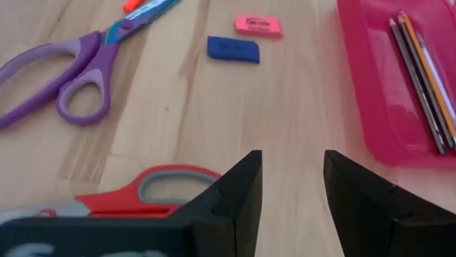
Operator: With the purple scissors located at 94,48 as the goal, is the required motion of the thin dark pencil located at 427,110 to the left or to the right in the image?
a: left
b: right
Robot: a
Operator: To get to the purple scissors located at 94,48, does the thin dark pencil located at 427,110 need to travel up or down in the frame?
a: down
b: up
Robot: b
